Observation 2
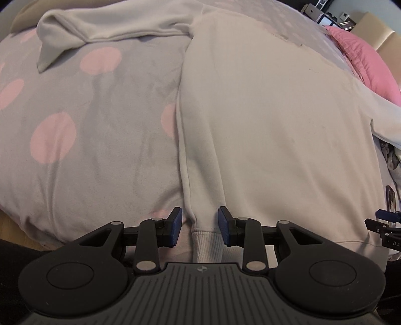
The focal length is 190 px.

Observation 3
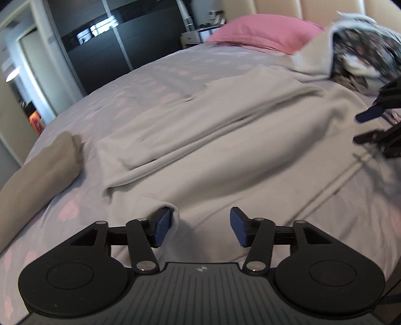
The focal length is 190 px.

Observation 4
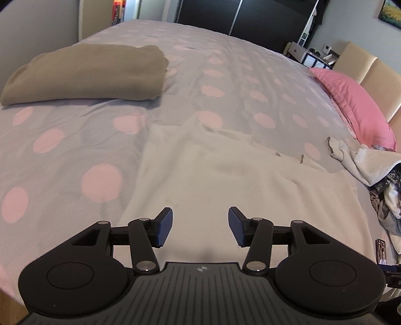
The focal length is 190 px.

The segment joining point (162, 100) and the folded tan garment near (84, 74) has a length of 212mm.
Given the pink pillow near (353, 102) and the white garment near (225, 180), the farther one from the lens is the pink pillow.
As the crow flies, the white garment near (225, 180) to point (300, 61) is 1884mm.
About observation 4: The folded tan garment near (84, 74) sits 347mm from the camera.
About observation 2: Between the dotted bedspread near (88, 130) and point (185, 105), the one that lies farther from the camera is point (185, 105).
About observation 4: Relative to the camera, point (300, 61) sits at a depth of 1501mm.
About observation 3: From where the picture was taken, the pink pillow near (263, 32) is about 807mm away.
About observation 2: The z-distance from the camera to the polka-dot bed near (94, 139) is 192mm.
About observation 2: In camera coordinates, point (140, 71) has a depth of 244mm.
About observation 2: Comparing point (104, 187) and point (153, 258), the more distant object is point (104, 187).
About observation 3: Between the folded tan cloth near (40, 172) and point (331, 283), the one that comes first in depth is point (331, 283).
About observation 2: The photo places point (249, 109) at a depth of 255mm.
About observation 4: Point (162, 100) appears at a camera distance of 441mm.
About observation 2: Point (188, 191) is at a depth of 186mm.
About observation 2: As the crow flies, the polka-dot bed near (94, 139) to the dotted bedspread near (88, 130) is 19mm.
